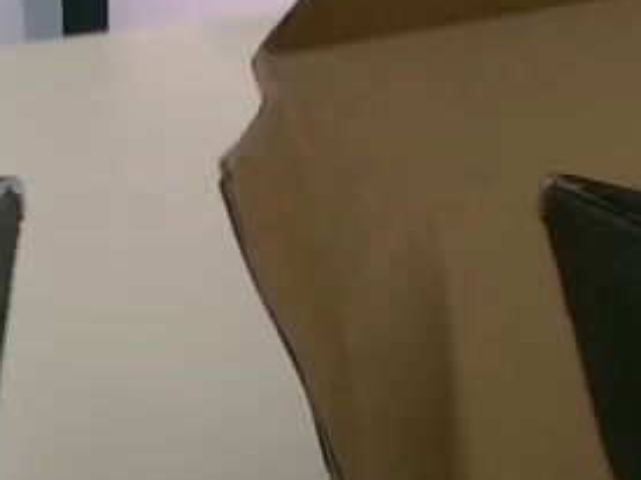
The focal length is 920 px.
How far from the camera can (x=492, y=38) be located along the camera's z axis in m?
0.14

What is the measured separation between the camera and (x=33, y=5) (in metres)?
0.67

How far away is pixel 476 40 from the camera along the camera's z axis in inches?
5.30

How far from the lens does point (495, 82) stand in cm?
13.4

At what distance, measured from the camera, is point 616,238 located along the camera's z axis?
3.51 inches

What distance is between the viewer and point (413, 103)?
12.5 cm

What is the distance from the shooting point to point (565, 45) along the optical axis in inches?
5.64

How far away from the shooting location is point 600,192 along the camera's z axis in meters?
0.10
